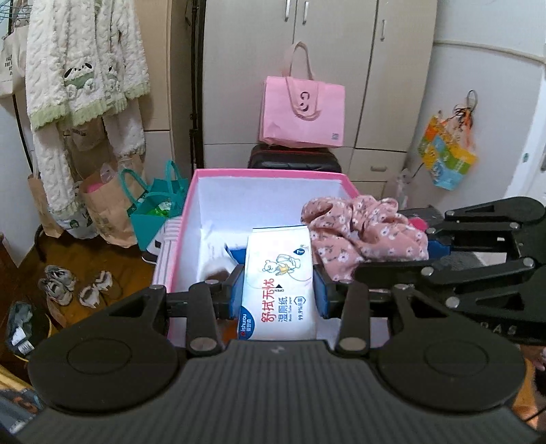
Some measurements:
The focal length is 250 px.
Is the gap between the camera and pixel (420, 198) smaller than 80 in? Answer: Yes.
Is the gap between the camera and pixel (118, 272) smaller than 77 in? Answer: Yes.
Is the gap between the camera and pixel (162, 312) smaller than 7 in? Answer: Yes.
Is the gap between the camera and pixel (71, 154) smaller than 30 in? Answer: No.
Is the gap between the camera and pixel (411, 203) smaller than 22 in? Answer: No.
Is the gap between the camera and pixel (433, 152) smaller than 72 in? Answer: Yes.
